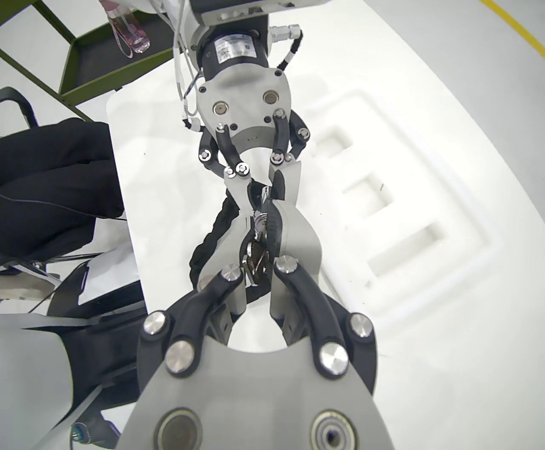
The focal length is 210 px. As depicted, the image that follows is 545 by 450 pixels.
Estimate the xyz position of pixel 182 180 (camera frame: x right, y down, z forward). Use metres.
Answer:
(-0.148, -0.062, 0.363)

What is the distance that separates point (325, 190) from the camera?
277 mm

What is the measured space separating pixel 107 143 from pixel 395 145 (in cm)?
68.8

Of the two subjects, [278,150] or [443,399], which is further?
[443,399]

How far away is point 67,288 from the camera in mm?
634

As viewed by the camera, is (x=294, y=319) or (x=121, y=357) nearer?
(x=294, y=319)

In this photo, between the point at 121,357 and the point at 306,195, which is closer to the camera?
the point at 306,195

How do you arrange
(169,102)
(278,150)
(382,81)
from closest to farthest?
(278,150), (382,81), (169,102)

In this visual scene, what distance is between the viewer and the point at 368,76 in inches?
12.73

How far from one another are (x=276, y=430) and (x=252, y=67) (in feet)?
0.641

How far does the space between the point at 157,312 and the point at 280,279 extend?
47 mm

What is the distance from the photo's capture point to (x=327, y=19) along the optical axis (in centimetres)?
36.3

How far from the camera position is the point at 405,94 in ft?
1.007

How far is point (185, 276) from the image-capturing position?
32.3 cm

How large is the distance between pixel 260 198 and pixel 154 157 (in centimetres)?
31.9

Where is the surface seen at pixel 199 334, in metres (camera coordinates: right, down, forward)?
(-0.021, 0.038, 0.063)

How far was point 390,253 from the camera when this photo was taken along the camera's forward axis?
24.8 centimetres

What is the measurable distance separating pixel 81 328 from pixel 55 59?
219.4cm

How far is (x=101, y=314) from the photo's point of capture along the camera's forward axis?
0.688 metres

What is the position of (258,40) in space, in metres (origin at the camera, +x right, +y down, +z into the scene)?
(-0.004, -0.144, 0.159)

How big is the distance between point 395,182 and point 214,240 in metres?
0.267

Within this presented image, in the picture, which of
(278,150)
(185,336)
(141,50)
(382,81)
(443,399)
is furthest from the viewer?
(141,50)

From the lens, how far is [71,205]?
1.590 feet
